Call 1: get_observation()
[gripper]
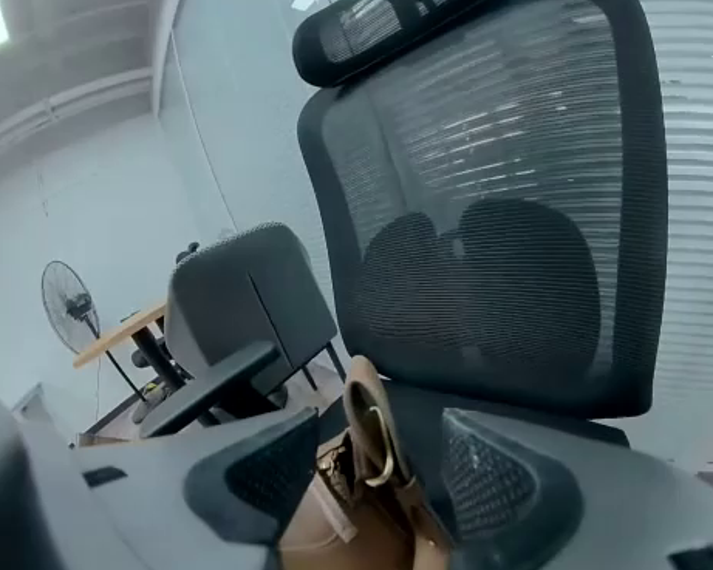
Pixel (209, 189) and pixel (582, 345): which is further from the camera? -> pixel (209, 189)
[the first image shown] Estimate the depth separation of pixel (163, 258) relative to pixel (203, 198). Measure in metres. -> 0.38
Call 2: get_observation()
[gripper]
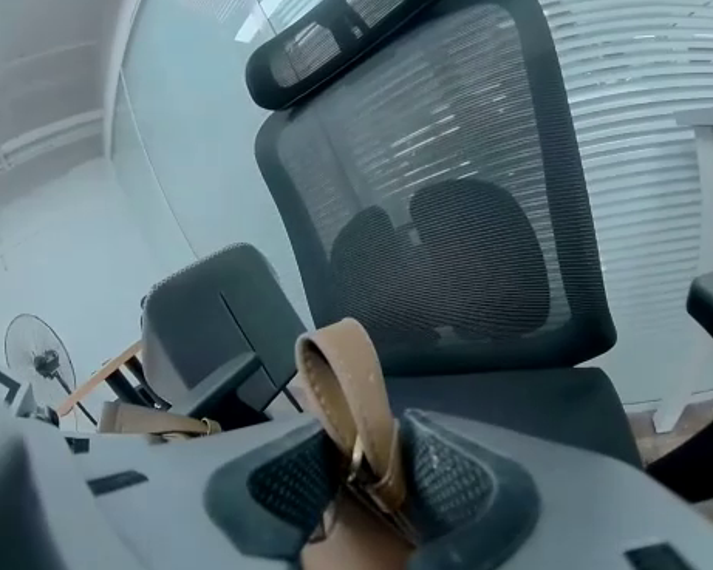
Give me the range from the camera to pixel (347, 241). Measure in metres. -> 0.36
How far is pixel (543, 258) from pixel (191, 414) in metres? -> 0.49
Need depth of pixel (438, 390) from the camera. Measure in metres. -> 0.35
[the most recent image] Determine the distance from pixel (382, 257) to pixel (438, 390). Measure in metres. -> 0.24
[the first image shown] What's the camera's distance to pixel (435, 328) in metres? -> 0.30
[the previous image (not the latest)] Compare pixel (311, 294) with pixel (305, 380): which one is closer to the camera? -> pixel (311, 294)
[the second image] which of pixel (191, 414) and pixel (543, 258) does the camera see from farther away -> pixel (191, 414)
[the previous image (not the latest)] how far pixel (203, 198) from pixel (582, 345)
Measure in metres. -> 1.85
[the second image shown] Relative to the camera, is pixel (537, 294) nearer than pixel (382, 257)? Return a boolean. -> true
